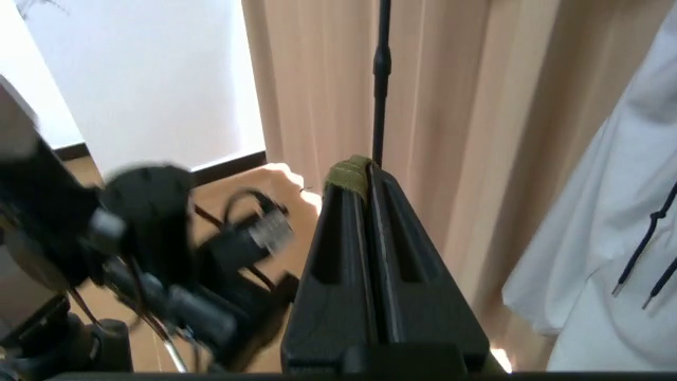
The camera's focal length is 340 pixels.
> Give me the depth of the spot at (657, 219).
297 millimeters, roughly.
